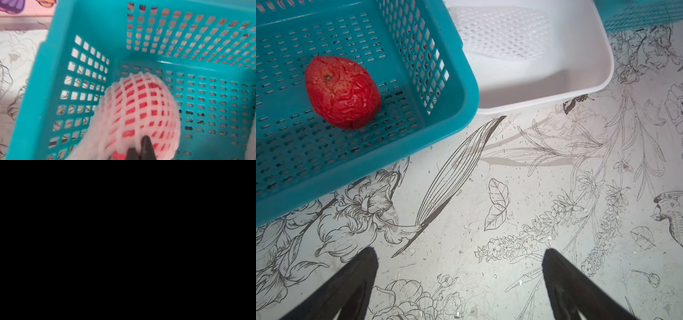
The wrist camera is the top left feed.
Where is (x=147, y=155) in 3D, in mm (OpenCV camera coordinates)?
(10, 34, 82)

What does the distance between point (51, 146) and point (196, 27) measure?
6.06 inches

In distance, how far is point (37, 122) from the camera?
106 mm

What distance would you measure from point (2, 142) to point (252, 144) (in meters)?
0.289

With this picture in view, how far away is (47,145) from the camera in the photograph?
116mm

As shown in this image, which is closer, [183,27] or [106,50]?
[183,27]

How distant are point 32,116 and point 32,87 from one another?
0.017m

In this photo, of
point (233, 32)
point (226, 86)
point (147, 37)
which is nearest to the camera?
point (233, 32)

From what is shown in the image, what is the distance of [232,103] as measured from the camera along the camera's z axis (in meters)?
0.205

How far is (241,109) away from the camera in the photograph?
0.204 metres

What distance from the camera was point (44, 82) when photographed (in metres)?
0.109

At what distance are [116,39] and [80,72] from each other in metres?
0.058

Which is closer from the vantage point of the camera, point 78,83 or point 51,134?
point 51,134

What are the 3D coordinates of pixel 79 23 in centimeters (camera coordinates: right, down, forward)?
(-3.9, -4.4, 12.6)

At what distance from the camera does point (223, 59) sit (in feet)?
0.606

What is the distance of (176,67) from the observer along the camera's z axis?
21.0cm

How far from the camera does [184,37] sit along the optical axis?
0.518ft

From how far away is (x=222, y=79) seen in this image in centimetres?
20.8

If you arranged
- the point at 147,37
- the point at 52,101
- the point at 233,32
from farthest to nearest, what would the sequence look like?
the point at 147,37, the point at 233,32, the point at 52,101

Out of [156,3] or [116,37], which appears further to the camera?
[116,37]

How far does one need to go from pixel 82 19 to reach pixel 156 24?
66mm

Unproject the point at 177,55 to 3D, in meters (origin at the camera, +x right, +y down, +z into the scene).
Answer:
(0.064, -0.030, 0.194)
